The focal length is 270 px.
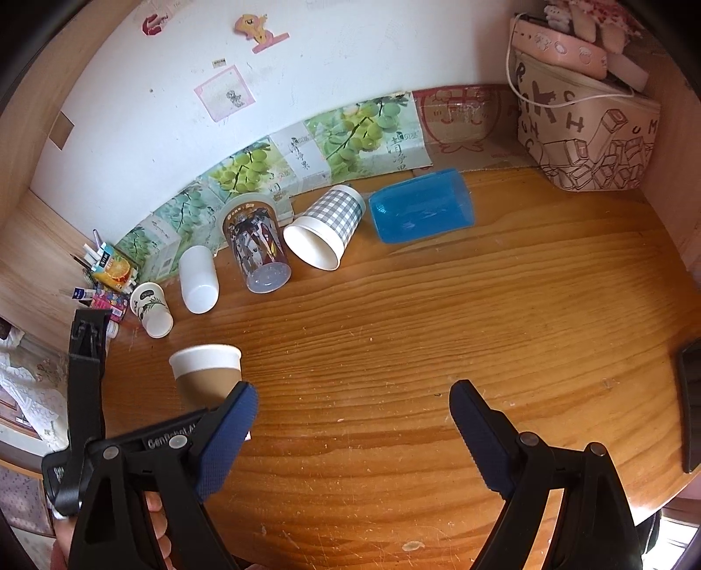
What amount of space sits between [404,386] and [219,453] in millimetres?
183

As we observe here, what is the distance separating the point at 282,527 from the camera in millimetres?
204

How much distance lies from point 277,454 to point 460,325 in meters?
0.221

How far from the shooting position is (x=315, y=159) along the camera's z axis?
0.380 meters

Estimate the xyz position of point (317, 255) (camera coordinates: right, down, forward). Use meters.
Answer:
(-0.045, -0.065, 0.319)

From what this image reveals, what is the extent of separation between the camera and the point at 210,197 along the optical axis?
1.379 ft

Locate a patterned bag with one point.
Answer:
(587, 127)

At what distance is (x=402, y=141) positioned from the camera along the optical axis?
35.0 cm

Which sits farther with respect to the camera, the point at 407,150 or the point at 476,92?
the point at 407,150

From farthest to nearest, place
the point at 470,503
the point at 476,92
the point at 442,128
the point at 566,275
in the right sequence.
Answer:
the point at 442,128
the point at 476,92
the point at 566,275
the point at 470,503

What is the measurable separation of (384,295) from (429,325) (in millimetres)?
57

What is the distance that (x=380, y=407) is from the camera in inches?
9.11

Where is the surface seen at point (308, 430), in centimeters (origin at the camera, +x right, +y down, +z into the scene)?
(-4.5, 11.8, 24.3)

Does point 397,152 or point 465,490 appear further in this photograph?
point 397,152

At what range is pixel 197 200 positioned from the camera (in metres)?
0.419

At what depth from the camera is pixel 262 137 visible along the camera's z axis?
33.1cm

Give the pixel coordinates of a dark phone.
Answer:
(690, 404)

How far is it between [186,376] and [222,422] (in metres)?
0.151

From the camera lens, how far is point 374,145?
358 millimetres
